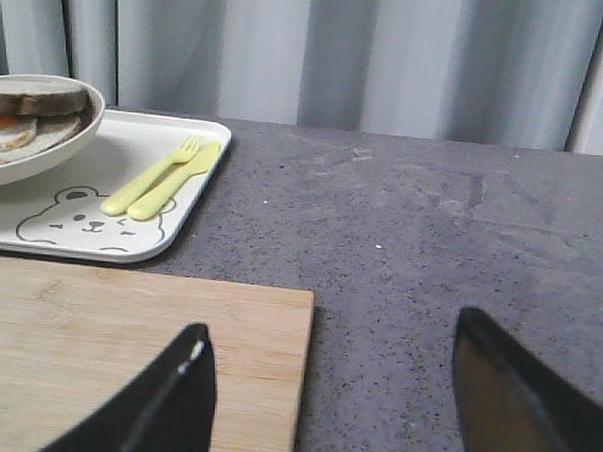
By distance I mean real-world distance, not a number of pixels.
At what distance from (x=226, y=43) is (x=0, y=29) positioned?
267 millimetres

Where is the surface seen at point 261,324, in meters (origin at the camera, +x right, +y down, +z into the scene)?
(-0.025, 0.062, 0.388)

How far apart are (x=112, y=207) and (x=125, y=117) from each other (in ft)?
0.638

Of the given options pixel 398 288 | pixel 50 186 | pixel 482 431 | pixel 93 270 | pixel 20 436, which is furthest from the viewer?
pixel 50 186

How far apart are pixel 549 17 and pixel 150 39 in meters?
0.456

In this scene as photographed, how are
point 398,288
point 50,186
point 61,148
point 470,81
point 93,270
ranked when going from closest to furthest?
point 93,270 → point 398,288 → point 61,148 → point 50,186 → point 470,81

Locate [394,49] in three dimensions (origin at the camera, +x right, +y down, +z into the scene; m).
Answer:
(0.109, -0.205, 0.687)

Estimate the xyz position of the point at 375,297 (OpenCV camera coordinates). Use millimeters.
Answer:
(55, 53, 445)

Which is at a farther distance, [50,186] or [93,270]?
[50,186]

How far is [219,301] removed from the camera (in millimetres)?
404

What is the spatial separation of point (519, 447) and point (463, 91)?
2.187ft

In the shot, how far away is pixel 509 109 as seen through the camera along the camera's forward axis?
0.714m

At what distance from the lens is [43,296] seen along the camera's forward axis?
39.9 centimetres

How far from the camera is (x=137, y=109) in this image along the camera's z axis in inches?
28.91

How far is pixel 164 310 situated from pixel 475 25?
47.4 centimetres

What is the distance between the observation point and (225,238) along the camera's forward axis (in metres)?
0.499

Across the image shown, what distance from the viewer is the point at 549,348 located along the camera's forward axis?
1.340 ft

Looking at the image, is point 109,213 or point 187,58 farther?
point 187,58

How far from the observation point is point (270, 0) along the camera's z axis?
0.674 m

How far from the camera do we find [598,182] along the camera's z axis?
63.4cm

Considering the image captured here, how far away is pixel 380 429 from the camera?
34.3 cm

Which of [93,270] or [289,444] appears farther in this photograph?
[93,270]

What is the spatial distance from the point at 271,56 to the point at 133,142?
194 mm
